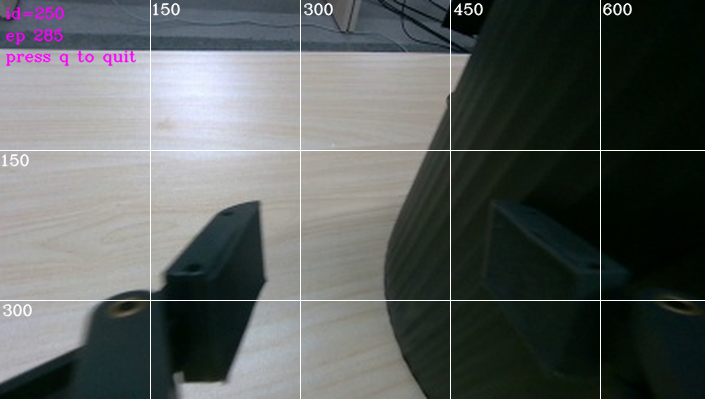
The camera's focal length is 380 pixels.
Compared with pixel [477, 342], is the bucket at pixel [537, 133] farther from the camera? nope
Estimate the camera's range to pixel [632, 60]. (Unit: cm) 8.1 centimetres
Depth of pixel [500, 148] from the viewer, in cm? 9.8 centimetres
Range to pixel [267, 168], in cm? 25.0 centimetres
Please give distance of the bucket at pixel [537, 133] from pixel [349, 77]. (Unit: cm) 26.4 centimetres
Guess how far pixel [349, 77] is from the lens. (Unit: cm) 33.2 centimetres
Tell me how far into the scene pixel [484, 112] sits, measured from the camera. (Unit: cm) 10.7 centimetres
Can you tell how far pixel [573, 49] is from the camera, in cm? 9.1 centimetres
